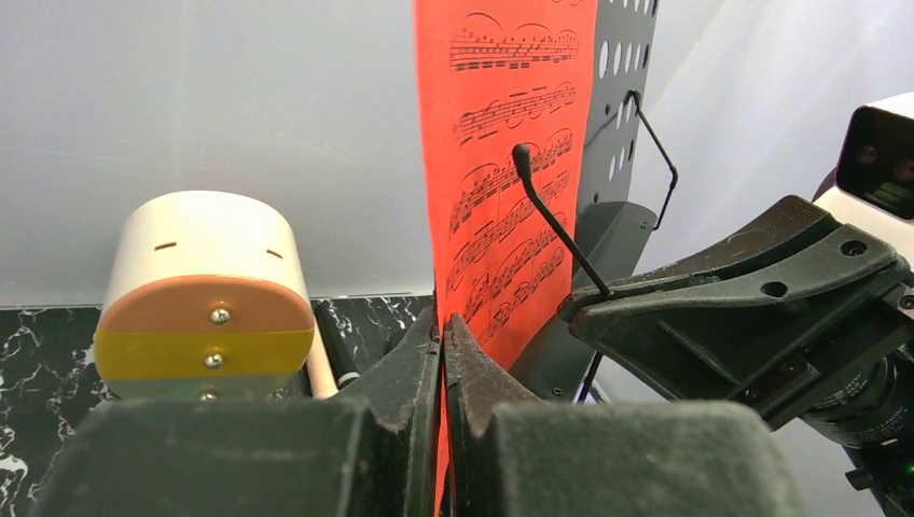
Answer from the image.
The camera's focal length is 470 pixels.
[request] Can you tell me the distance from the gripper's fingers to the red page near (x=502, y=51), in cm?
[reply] 9.1
